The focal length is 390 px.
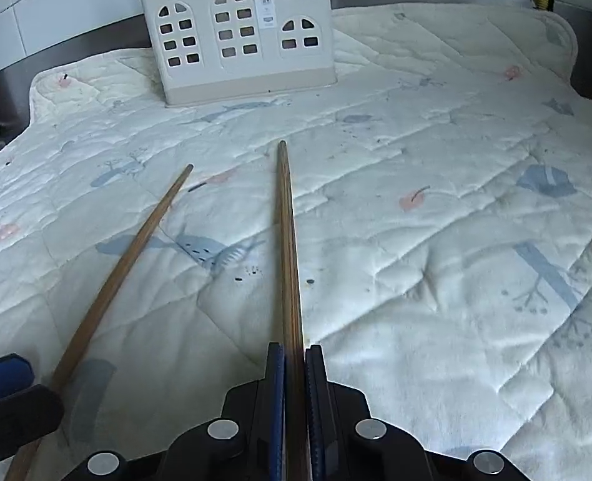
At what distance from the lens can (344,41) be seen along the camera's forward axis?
1.350ft

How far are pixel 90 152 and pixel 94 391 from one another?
0.905 feet

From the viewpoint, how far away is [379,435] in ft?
0.250

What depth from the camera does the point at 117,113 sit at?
16.55 inches

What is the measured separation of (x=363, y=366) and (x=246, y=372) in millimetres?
42

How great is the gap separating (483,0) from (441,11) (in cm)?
6.1

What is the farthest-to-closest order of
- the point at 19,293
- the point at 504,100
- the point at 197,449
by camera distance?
the point at 504,100 → the point at 19,293 → the point at 197,449

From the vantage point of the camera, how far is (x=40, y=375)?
0.138 m

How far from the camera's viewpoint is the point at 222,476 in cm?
6.8

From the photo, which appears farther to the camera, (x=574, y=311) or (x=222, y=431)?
(x=574, y=311)

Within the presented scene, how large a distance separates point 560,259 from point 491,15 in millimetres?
353

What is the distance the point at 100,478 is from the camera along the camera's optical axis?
57mm

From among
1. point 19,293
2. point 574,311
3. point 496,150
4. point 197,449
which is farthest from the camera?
point 496,150

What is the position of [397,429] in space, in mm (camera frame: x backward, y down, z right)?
(-78, 43, 23)

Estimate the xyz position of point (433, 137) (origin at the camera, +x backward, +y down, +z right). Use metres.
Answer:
(-0.266, -0.078, 0.102)

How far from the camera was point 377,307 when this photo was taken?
150 millimetres

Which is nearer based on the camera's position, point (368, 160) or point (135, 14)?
point (368, 160)

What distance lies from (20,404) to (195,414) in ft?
0.206

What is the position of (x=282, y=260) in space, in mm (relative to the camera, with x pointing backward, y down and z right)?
(-176, 9, -6)

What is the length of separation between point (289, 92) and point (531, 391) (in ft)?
1.146

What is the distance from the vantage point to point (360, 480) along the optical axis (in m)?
0.067

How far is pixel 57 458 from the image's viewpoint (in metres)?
0.106

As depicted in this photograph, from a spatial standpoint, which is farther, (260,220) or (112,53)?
(112,53)
